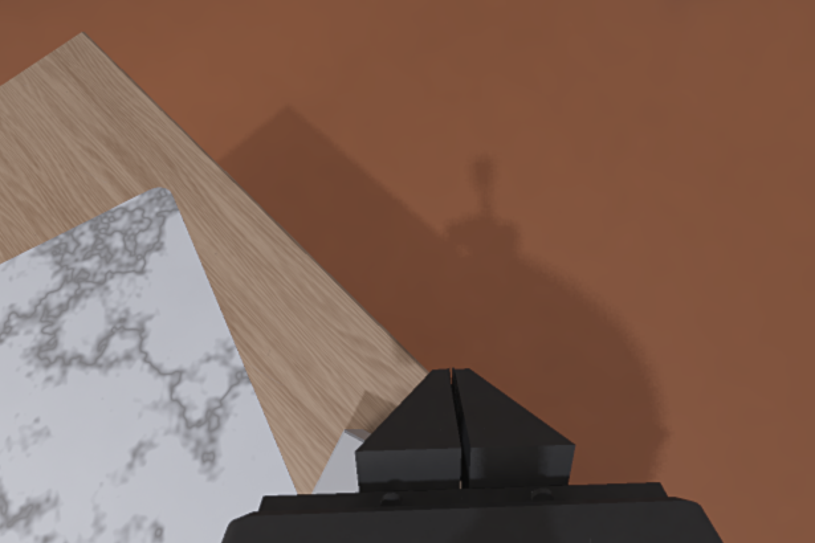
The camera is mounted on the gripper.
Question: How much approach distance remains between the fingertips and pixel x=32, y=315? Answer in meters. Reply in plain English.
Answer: The forward offset of pixel x=32, y=315 from the gripper's fingertips along the gripper's axis is 0.171 meters.

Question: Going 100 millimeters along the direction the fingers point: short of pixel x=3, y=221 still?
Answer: Yes.

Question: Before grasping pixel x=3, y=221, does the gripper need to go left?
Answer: Yes.

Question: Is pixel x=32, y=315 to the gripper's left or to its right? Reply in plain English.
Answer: In the photo, pixel x=32, y=315 is found to the left of the gripper.

